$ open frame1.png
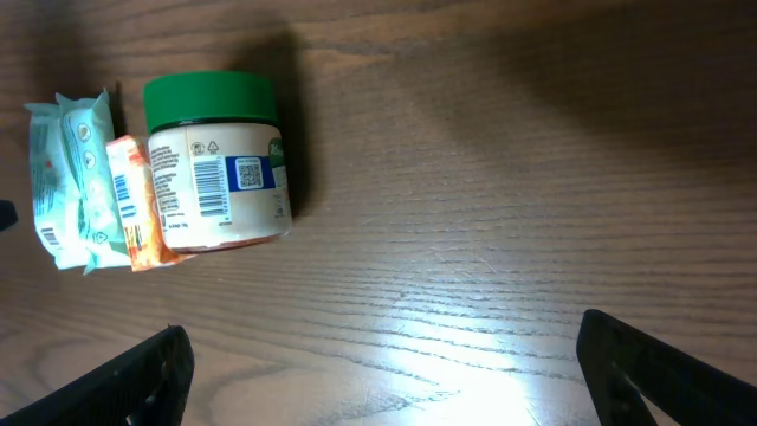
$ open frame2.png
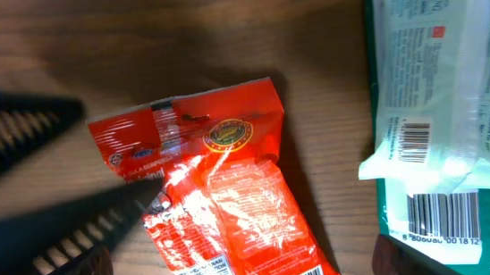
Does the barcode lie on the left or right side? Right.
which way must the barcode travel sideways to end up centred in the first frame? Right.
